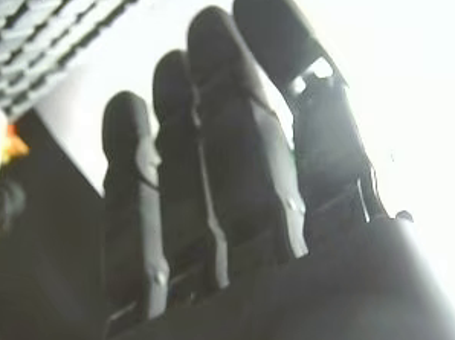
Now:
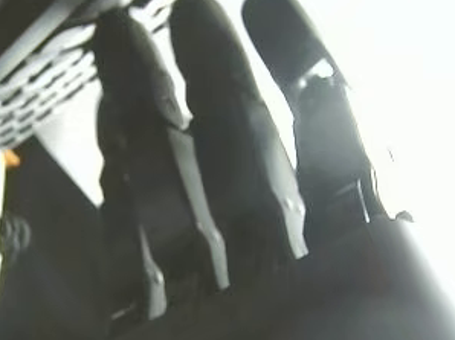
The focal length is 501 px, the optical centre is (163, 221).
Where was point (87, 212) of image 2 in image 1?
[91, 199]
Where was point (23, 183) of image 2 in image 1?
[31, 174]
